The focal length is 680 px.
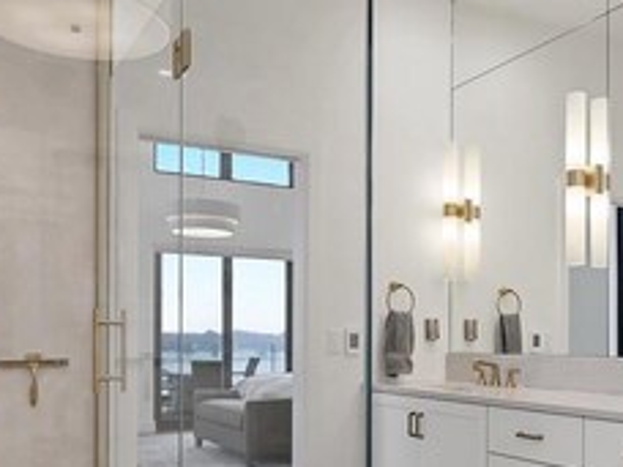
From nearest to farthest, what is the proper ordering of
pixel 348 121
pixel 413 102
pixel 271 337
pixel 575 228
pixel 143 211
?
1. pixel 348 121
2. pixel 271 337
3. pixel 143 211
4. pixel 575 228
5. pixel 413 102

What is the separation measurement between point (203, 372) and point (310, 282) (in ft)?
1.56

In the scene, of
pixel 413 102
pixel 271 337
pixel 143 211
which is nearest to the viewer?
pixel 271 337

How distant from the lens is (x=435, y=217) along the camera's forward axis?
358 cm

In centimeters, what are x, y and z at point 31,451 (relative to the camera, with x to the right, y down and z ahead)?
(-100, 79, 240)

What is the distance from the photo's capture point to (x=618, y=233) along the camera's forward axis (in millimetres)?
2774

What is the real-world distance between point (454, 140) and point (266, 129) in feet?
6.52

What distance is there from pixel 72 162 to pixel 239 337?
3.37 feet

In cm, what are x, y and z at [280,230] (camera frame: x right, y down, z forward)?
(-8, 1, 182)

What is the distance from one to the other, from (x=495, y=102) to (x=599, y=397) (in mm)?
1535

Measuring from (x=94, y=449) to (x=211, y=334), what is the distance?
36.8 inches

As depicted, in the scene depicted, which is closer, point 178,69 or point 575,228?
point 178,69

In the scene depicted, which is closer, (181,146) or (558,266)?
(181,146)

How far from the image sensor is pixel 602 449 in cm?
206

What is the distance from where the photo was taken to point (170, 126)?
2087 millimetres

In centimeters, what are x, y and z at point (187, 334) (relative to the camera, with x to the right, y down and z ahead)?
(-36, 31, 198)

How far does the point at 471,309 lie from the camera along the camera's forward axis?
344cm

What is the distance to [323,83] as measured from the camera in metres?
1.57

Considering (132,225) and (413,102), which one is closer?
(132,225)

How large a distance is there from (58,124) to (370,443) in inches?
71.1

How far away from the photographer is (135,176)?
2.31 metres

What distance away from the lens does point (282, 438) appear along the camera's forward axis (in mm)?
1607

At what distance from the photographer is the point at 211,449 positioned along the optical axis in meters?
1.82
